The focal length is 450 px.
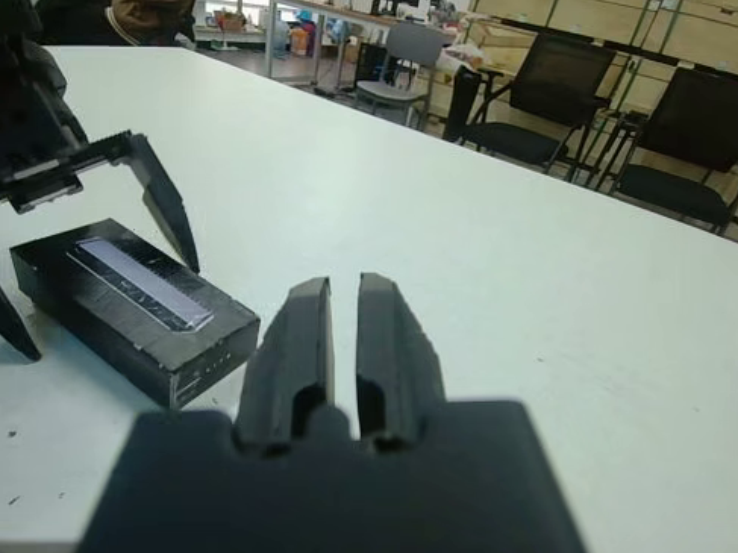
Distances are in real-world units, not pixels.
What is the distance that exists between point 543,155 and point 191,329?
236.5 cm

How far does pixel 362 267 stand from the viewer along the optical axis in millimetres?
324

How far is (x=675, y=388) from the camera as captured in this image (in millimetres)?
283

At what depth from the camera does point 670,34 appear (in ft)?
7.86

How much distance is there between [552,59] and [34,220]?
267.4 centimetres

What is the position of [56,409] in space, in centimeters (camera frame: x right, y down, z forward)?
(-12.6, 5.4, 17.1)

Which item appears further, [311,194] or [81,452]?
[311,194]

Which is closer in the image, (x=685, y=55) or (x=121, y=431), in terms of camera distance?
(x=121, y=431)

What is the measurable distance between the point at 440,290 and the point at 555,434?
12.7 cm

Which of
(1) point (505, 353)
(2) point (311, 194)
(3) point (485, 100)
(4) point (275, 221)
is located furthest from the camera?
(3) point (485, 100)

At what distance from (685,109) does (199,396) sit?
8.631 feet

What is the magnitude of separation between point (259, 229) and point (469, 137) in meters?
2.33

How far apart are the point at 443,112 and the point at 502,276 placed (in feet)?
9.05

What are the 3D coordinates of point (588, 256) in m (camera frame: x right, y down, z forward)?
(0.207, -0.018, 0.440)

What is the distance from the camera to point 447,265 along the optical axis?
1.172 feet

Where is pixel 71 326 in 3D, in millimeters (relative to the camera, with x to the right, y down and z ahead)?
(-141, 24, 204)

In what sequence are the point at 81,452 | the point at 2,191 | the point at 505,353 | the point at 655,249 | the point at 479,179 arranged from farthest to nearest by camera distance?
the point at 479,179 > the point at 655,249 > the point at 505,353 > the point at 2,191 > the point at 81,452

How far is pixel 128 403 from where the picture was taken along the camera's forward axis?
0.18 metres

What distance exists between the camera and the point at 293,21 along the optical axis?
15.872 feet

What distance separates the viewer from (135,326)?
189mm

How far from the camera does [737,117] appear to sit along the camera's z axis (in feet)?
6.97

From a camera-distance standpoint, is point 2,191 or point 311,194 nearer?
point 2,191

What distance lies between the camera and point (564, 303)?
347mm
